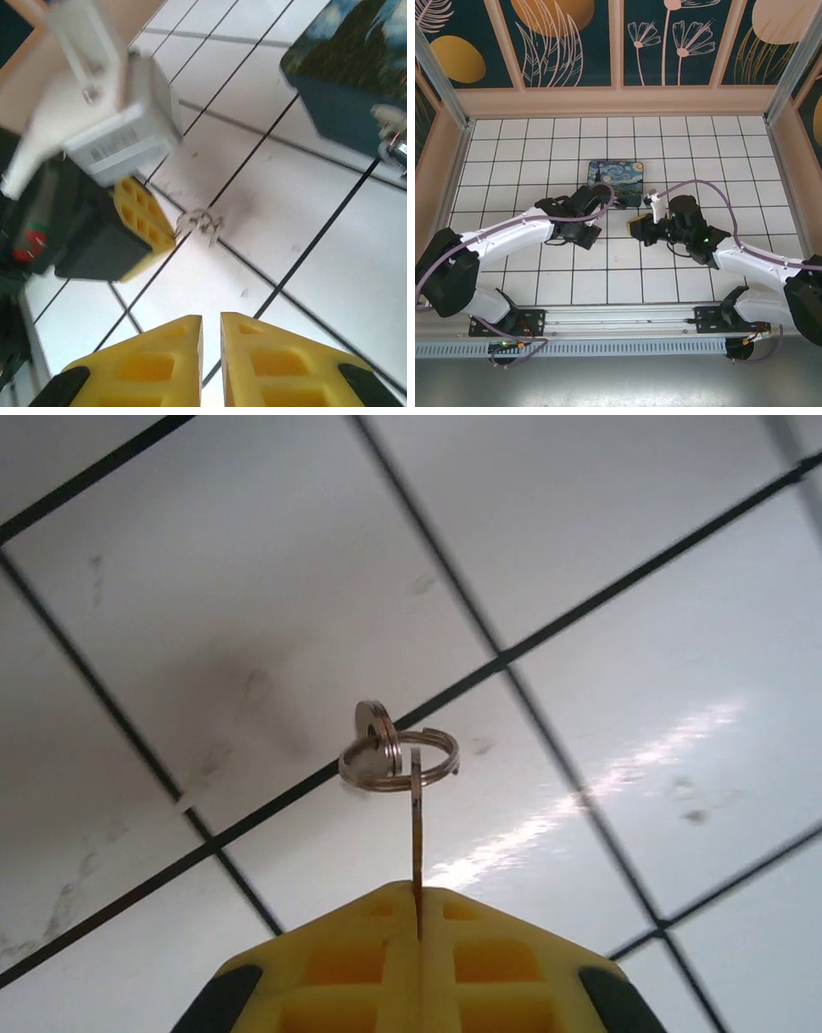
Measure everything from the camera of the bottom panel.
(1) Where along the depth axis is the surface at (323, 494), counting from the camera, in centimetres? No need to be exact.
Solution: Depth: 14 centimetres.
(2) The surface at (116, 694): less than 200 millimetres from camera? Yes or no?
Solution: yes
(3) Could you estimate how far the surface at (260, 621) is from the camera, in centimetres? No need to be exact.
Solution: Approximately 14 centimetres.
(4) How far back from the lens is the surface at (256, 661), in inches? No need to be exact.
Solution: Roughly 6 inches from the viewpoint.
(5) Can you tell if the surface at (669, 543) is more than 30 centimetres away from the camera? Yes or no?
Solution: no
